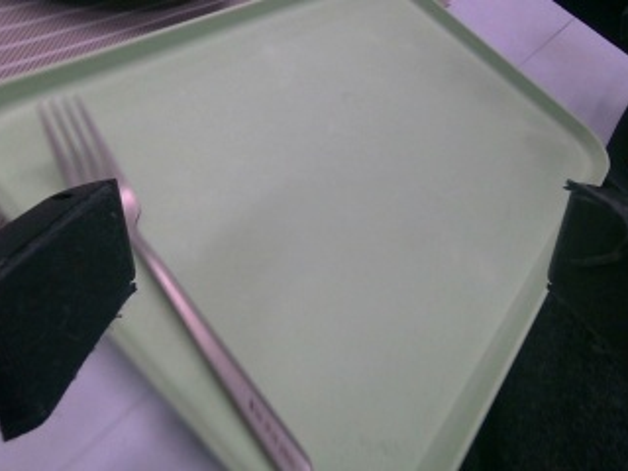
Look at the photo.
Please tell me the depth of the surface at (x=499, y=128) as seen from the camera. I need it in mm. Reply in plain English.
Looks like 336 mm.
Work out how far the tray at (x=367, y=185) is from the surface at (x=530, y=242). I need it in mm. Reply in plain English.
I get 118 mm.
